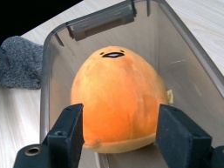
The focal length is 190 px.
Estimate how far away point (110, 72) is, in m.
0.212
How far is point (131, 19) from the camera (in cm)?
26.9
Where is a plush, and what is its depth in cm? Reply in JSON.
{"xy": [118, 93], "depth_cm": 20.2}
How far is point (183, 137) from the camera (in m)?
0.076
